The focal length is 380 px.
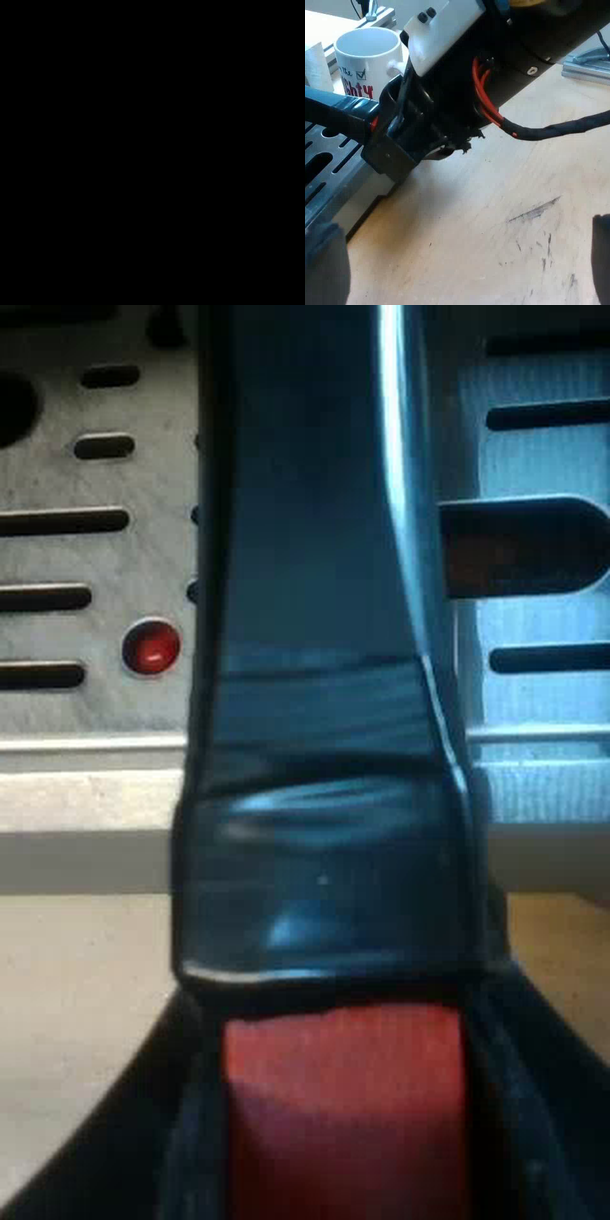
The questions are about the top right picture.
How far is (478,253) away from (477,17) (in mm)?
237

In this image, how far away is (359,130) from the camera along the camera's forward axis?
0.860 feet

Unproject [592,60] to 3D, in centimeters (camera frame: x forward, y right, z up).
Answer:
(59.2, 20.5, 14.0)

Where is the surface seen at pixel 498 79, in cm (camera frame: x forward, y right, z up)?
(21.0, 2.2, 3.9)

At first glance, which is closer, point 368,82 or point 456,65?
point 456,65

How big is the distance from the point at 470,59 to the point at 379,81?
290 millimetres

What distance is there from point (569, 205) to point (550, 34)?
0.861 feet

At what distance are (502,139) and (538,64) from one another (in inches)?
11.37

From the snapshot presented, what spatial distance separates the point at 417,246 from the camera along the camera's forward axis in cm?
36.7

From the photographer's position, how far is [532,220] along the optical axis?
393 millimetres

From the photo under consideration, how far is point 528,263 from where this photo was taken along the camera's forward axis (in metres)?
0.35

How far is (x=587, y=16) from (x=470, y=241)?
251 mm

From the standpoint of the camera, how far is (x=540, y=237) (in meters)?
0.38

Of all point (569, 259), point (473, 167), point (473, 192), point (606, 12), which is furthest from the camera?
point (473, 167)

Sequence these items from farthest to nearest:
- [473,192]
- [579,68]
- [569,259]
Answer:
[579,68]
[473,192]
[569,259]

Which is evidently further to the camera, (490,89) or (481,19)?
(490,89)

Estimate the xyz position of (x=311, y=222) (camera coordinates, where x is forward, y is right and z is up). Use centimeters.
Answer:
(32.0, -12.0, -5.8)

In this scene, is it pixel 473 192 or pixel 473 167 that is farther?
pixel 473 167

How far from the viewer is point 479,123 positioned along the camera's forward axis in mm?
233

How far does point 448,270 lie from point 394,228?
0.233 ft

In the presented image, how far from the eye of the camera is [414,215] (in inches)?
15.58

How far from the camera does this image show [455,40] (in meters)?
0.20

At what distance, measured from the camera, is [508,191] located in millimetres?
421
